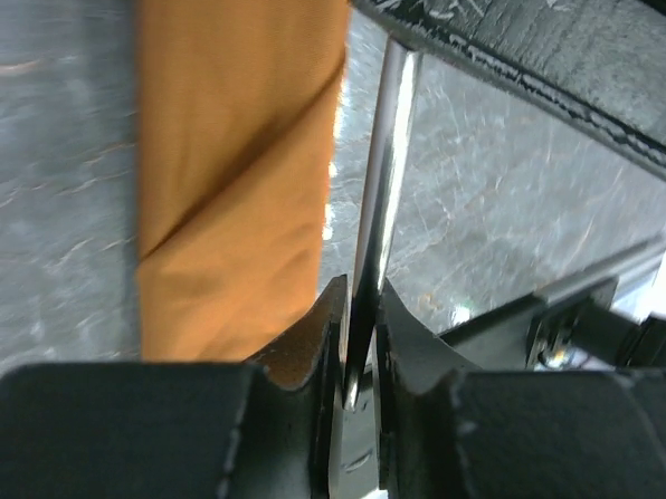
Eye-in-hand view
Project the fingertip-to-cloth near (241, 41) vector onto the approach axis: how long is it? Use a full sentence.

Along where the gripper points, the separation between its tips and the cloth is 3.0 inches.

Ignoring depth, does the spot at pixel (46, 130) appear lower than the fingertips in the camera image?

No.

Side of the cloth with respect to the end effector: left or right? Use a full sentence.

Relative to my fingers, the cloth is on my left.

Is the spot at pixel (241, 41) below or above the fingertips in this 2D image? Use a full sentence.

The spot at pixel (241, 41) appears above the fingertips in the 2D image.

